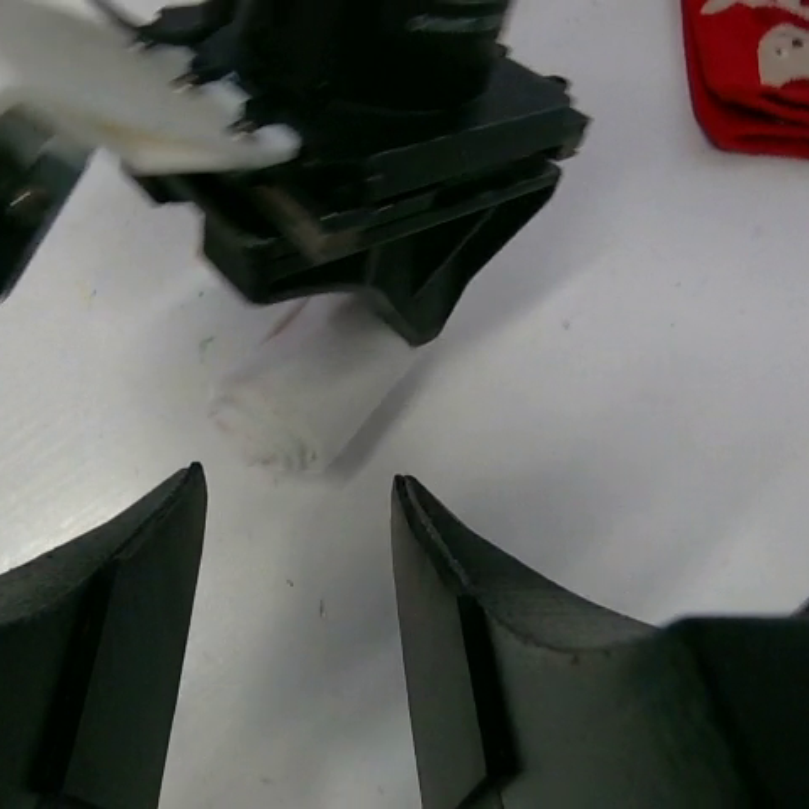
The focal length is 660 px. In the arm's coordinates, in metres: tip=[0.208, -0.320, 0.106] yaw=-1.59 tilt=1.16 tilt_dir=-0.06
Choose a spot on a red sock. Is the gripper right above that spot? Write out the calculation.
Red sock: at (786, 59)
Going straight down, the gripper lands at: (281, 527)
Gap right in the picture: about 0.213 m
Gap up in the picture: about 0.204 m
Picture right, in the arm's axes = (cos(yaw), sin(yaw)) = (cos(-1.59), sin(-1.59)) = (-0.019, -1.000)
Picture up, in the arm's axes = (-sin(yaw), cos(yaw)) = (1.000, -0.019)
Move = gap right * picture right + gap up * picture up = 0.213 * (-0.019, -1.000) + 0.204 * (1.000, -0.019) = (0.200, -0.217) m
Target = tip + move = (0.208, -0.320) + (0.200, -0.217) = (0.408, -0.537) m
Distance to move = sqrt(0.200^2 + (-0.217)^2) = 0.295 m
Lined up (within 0.02 m)? 0.295 >= 0.02, so no
